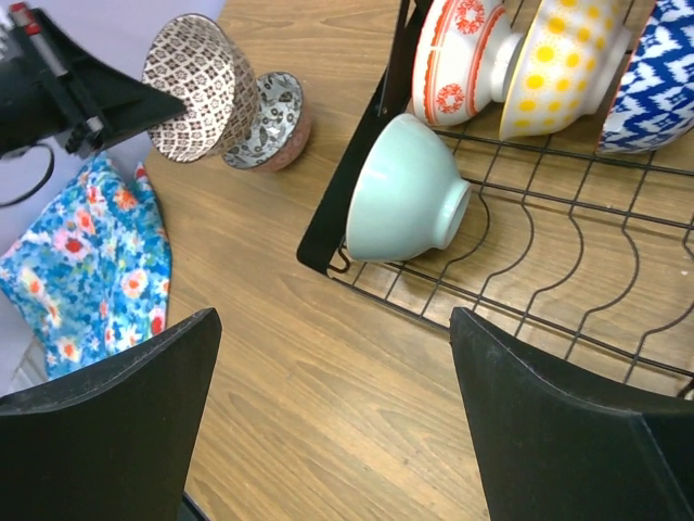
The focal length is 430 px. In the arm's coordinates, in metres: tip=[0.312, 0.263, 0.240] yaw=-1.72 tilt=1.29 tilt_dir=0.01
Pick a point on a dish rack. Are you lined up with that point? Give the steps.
Dish rack: pixel (569, 252)
Where the gripper would land if lowered vertically: (480, 377)
Error right in the image ≈ 0.079 m
Error up in the image ≈ 0.088 m
Image right, in the arm's axes = (cos(yaw), sin(yaw)) = (cos(-1.72), sin(-1.72)) = (-0.149, -0.989)
Image up, in the arm's axes = (-sin(yaw), cos(yaw)) = (0.989, -0.149)
Move = error right × image right + error up × image up = 0.079 × (-0.149, -0.989) + 0.088 × (0.989, -0.149) = (0.075, -0.091) m
New position = tip + move = (0.312, 0.263) + (0.075, -0.091) = (0.387, 0.172) m
Length of the move = √(0.075² + (-0.091)²) = 0.118 m
Lined up (within 0.02 m)? 0.118 ≥ 0.02, so no
